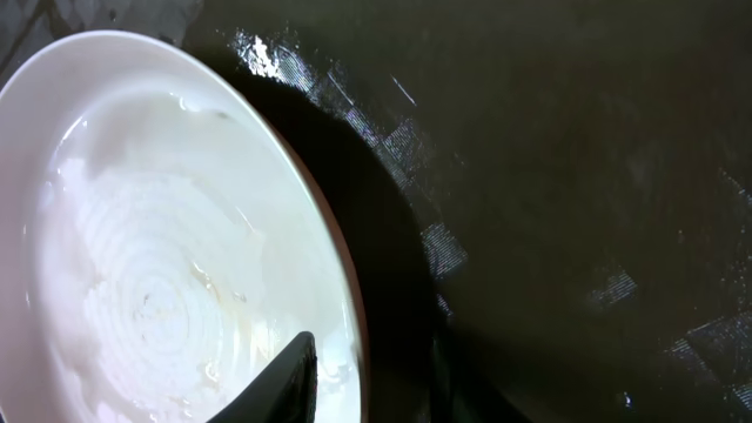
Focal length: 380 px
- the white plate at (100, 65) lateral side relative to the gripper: Left.
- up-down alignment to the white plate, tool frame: Up 63 millimeters.
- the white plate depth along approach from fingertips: 58 millimeters.
